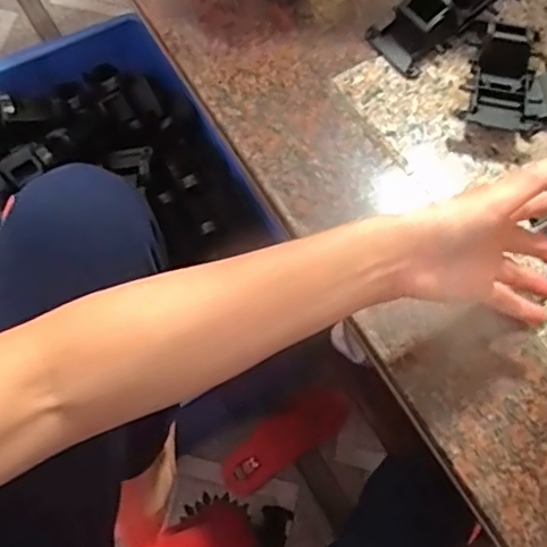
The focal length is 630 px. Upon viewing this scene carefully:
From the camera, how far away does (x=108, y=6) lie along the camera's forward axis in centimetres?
151.9

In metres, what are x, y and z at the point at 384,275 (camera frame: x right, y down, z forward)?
(0.068, 0.001, 0.381)

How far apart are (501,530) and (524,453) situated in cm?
5.5

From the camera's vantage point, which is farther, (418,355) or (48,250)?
(418,355)

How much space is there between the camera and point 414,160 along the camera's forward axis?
55.2cm

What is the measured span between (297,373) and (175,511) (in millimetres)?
289

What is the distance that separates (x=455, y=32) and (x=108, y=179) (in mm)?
375

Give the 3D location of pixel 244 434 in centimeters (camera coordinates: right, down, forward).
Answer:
(-4.5, 26.3, 107.2)

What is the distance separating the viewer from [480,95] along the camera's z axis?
0.54 metres

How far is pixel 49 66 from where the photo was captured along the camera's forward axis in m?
1.00

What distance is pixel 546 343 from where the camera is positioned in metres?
0.48

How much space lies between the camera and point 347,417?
106.8 cm

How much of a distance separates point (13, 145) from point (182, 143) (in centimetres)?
23.3

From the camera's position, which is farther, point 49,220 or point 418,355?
point 418,355

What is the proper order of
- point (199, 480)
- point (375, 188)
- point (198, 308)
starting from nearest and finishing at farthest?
point (198, 308), point (375, 188), point (199, 480)

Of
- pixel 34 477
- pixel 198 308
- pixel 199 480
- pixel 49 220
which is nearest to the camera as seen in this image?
pixel 198 308

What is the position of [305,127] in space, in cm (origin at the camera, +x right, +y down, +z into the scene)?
(3.0, -13.3, 56.9)

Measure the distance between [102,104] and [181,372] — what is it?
0.68m

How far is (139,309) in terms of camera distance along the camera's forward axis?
35.0cm

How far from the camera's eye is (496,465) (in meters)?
0.44

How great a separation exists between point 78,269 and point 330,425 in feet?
2.36

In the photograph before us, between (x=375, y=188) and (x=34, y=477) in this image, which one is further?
(x=375, y=188)

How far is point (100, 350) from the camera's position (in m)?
0.34
